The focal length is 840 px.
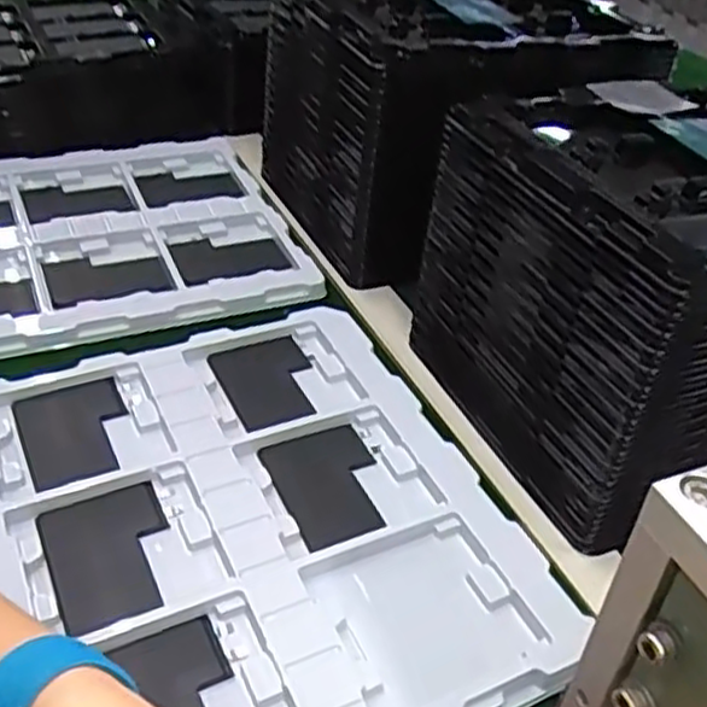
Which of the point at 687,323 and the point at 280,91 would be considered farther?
the point at 280,91

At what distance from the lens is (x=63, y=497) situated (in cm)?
47.6

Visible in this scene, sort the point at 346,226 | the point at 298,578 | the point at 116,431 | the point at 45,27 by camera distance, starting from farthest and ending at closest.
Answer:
the point at 45,27 → the point at 346,226 → the point at 116,431 → the point at 298,578

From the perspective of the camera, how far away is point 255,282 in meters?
0.659

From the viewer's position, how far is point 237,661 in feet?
1.342

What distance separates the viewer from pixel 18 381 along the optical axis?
54.8 centimetres

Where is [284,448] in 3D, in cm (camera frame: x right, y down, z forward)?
(-4.3, 5.9, 52.5)

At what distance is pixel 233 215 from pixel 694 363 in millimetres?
446

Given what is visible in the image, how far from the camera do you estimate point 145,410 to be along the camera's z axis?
54.0 centimetres

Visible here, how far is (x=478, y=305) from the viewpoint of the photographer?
0.547 meters

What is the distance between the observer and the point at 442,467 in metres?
0.503

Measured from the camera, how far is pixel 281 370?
58.3 cm

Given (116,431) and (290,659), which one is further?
(116,431)

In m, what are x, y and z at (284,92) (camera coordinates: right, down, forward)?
(-0.059, -0.224, 0.721)

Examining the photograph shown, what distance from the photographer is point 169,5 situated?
946 mm

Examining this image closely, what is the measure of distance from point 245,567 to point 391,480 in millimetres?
111

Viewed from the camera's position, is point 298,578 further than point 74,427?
No

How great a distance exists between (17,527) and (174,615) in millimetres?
108

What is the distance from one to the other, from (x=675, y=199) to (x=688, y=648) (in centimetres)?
31.2

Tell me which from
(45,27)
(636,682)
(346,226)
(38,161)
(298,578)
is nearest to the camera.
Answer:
(636,682)

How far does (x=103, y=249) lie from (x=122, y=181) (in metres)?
0.131

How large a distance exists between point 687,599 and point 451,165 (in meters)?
0.390

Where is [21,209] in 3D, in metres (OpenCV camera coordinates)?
(-0.297, -0.129, 0.758)
